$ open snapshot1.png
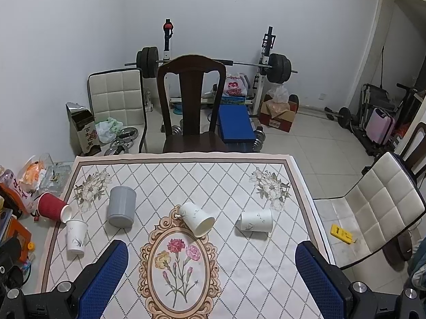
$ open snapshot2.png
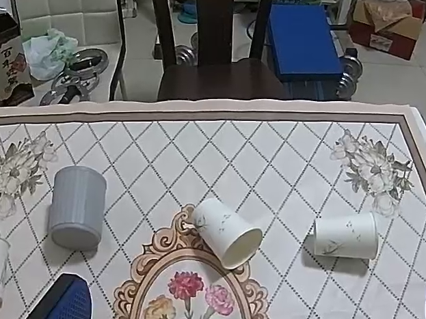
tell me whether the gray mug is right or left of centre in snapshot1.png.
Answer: Left
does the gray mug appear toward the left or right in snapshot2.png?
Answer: Left
